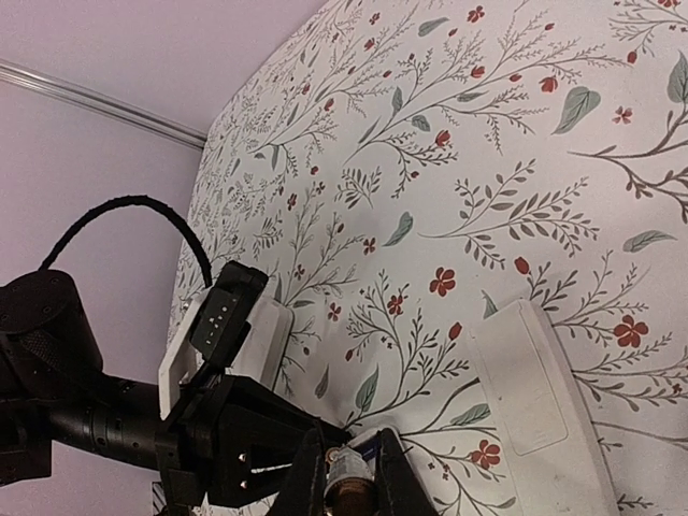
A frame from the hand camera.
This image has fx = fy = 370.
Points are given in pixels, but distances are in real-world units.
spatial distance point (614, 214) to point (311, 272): 22 cm
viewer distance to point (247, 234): 41 cm
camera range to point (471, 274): 19 cm
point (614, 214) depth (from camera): 13 cm
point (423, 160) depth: 23 cm
